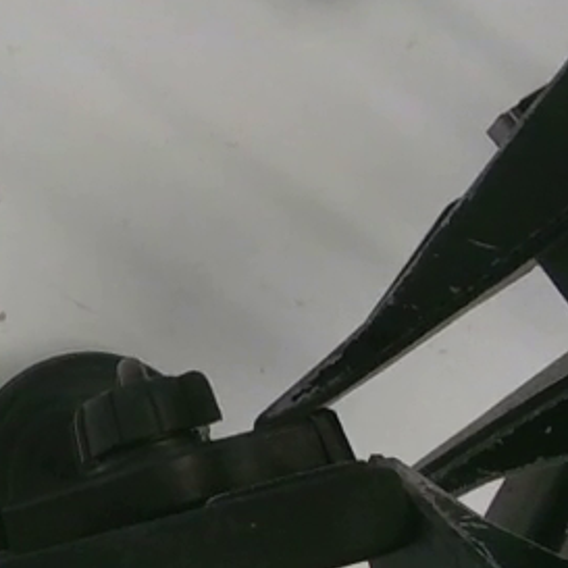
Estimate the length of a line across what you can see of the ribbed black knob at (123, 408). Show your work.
True size ≈ 2.7 cm
Endpoints: (75, 420), (210, 387)
Apparent size = √((210 − 75)² + (420 − 387)²) = 139 px
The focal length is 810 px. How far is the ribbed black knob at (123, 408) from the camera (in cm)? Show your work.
Distance = focal length × true size / apparent size = 810 × 2.7 / 139 = 15.7 cm
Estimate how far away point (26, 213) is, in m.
0.38
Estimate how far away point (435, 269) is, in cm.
14.2
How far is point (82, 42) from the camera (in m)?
0.40
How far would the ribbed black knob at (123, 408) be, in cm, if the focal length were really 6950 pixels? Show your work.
Distance = focal length × true size / apparent size = 6950 × 2.7 / 139 = 135.0 cm
